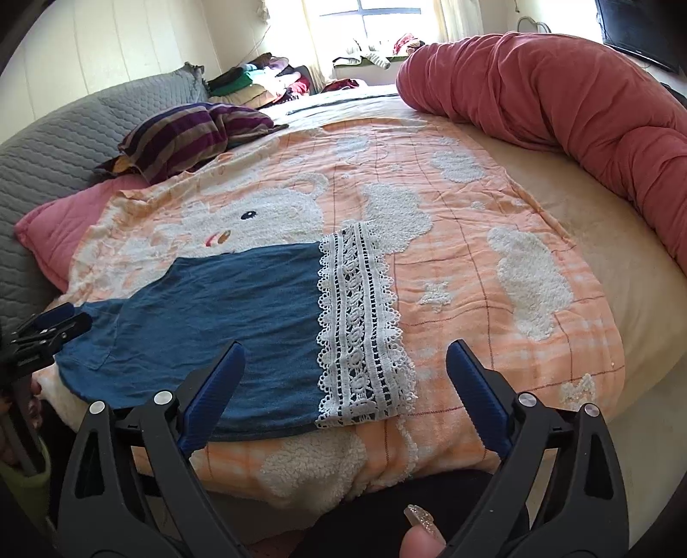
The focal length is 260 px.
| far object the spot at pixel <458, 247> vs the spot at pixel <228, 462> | The spot at pixel <458, 247>. |
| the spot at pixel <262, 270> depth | 279 mm. |
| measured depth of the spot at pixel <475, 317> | 191 mm. |
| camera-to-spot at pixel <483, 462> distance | 129 mm. |
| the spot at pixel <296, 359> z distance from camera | 200 mm. |
